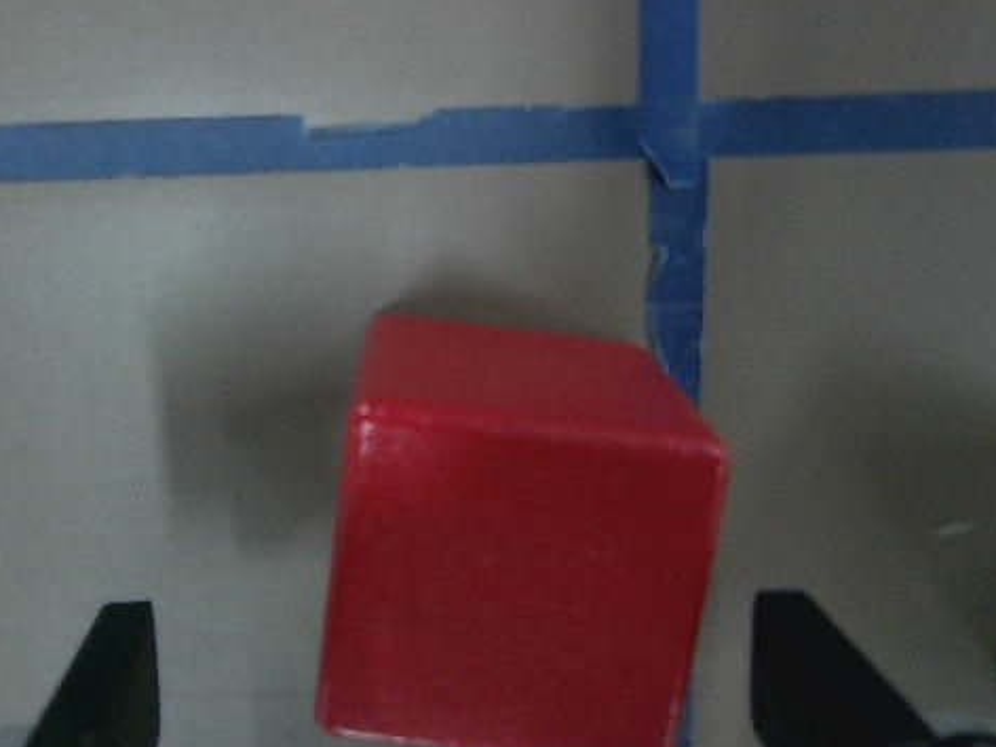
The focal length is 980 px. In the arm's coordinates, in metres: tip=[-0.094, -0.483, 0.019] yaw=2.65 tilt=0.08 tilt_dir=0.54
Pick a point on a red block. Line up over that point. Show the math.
Red block: pixel (524, 541)
Where the gripper would land: (446, 617)
Gap right in the image ≈ 0.008 m
Gap up in the image ≈ 0.029 m
Image right, in the arm's axes = (cos(yaw), sin(yaw)) = (cos(2.65), sin(2.65)) = (-0.882, 0.472)
Image up, in the arm's axes = (-sin(yaw), cos(yaw)) = (-0.472, -0.882)
Move = gap right · image right + gap up · image up = 0.008 · (-0.882, 0.472) + 0.029 · (-0.472, -0.882) = (-0.021, -0.022) m
Goal = tip + move = (-0.094, -0.483) + (-0.021, -0.022) = (-0.115, -0.505) m
Distance to move = √((-0.021)² + (-0.022)²) = 0.030 m
Lined up before the move (within 0.02 m)? 0.030 ≥ 0.02, so no
